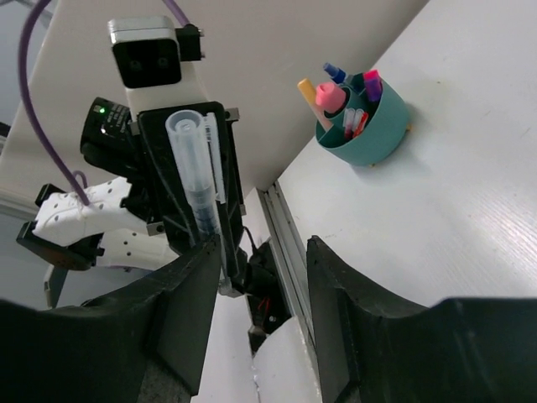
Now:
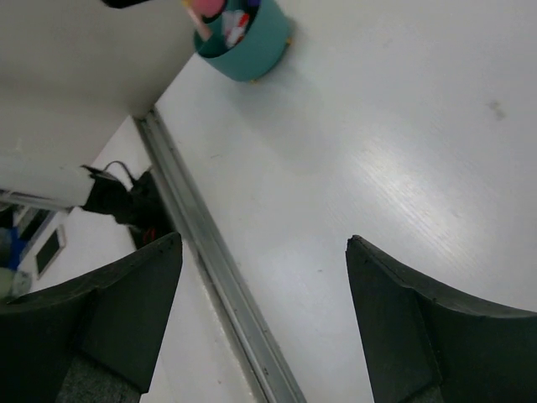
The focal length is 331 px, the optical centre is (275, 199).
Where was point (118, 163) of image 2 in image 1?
[244, 228]
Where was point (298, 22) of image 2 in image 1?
[418, 108]
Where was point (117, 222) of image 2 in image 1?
[238, 290]
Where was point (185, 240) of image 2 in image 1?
[296, 316]
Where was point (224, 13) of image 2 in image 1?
[345, 110]
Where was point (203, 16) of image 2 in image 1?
[325, 112]
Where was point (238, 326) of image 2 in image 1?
out of view
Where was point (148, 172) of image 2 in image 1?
[267, 243]
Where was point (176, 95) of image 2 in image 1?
[297, 172]
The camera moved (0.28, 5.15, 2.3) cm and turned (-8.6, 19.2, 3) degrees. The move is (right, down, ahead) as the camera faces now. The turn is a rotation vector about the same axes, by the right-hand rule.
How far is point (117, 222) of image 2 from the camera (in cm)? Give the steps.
Same point in image 1: (238, 290)
Lens distortion: small
Corrected for the turn = (238, 290) rotated by (8.6, -19.2, -3) degrees = (124, 249)
Shift in y = 249 − 222 = 27 px
Pixels from centre = 249 − 199 = 50 px
Depth = (focal length × move down − pixels from centre × move ahead) / shift = (331 × 5.15 − 50 × 2.3) / 27 = (1704.65 − 115) / 27 = 1589.65 / 27 = 58.9 cm
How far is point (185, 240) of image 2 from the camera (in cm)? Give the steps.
Same point in image 1: (296, 316)
Lens distortion: small
Corrected for the turn = (296, 316) rotated by (8.6, -19.2, -3) degrees = (189, 267)
Shift in y = 267 − 240 = 27 px
Pixels from centre = 267 − 199 = 68 px
Depth = (focal length × move down − pixels from centre × move ahead) / shift = (331 × 5.15 − 68 × 2.3) / 27 = (1704.65 − 156.4) / 27 = 1548.25 / 27 = 57.3 cm
